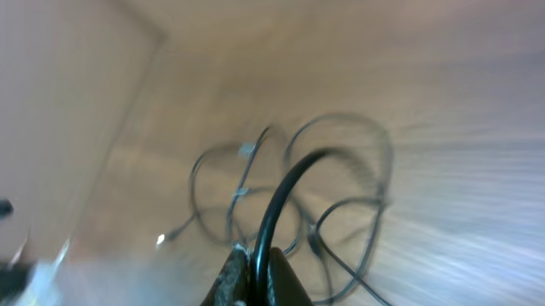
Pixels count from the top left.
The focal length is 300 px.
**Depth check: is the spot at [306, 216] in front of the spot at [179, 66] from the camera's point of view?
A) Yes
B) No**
A) Yes

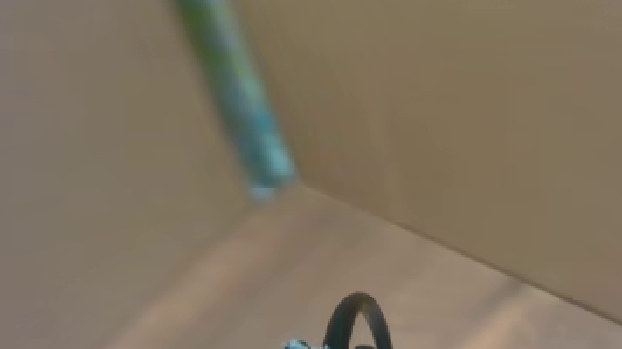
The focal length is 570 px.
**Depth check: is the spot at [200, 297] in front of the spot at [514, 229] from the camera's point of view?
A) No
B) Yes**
A) No

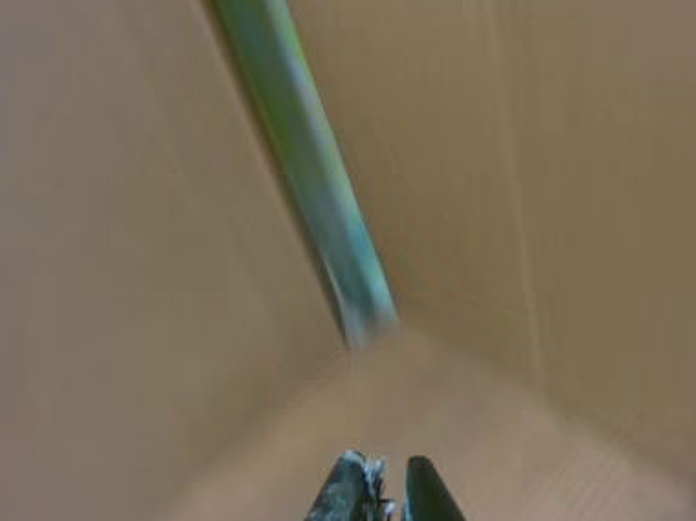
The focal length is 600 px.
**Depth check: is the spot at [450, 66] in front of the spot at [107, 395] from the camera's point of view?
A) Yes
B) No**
A) Yes

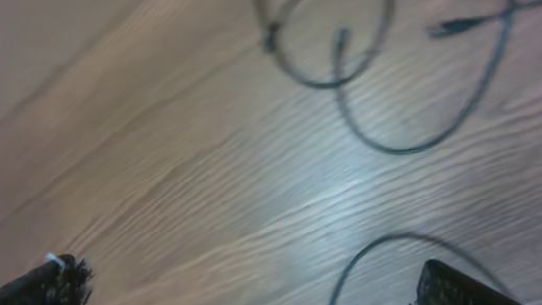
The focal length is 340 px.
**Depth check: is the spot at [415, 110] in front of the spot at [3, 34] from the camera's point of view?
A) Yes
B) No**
A) Yes

